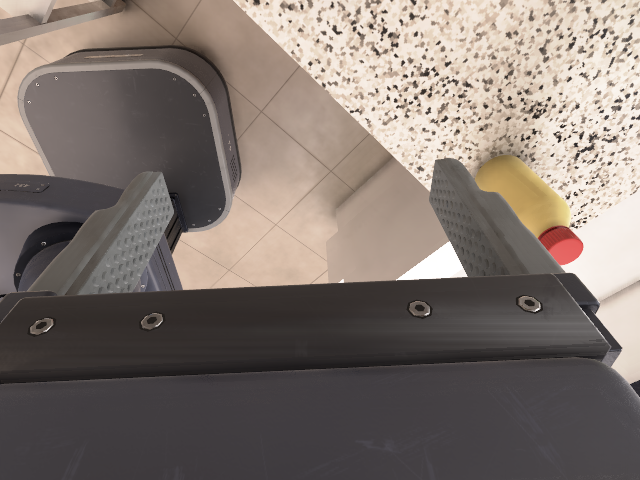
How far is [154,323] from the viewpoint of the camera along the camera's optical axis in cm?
7.1

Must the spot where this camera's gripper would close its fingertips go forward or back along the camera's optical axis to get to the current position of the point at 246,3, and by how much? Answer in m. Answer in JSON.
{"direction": "forward", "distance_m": 0.144}

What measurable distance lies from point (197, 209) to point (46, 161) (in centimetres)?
39.5

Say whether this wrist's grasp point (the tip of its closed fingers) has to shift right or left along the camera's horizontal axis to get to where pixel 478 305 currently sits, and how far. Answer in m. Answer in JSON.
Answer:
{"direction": "right", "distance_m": 0.038}

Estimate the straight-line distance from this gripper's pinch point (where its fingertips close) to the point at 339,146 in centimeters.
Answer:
114.0

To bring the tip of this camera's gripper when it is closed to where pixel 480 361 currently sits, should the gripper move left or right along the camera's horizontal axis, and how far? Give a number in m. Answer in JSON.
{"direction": "right", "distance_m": 0.036}

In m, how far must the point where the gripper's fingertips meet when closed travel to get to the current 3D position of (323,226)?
1.288

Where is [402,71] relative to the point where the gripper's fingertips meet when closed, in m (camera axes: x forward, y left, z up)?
(0.177, -0.081, 0.127)

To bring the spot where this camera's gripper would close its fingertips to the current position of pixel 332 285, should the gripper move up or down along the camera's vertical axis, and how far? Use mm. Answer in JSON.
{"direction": "down", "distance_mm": 32}

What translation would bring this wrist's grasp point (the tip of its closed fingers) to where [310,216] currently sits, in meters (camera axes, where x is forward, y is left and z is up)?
(1.260, 0.027, 0.065)

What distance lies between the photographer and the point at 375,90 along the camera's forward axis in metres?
0.348

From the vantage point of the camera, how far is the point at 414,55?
33.2 centimetres

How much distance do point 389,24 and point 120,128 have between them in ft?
2.797

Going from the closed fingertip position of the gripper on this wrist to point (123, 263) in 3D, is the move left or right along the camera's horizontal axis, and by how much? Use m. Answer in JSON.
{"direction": "left", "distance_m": 0.054}

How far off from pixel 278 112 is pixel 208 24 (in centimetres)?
29.8

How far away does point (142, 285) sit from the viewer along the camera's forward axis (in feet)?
1.868

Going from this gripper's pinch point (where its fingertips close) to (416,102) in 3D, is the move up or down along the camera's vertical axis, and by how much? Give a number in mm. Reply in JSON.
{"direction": "up", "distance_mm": 105}

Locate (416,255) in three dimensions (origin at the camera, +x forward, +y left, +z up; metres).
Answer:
(0.912, -0.230, -0.037)

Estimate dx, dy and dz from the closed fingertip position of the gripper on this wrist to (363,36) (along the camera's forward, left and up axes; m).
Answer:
(0.160, -0.045, 0.149)

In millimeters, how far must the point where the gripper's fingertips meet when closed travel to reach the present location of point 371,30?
225
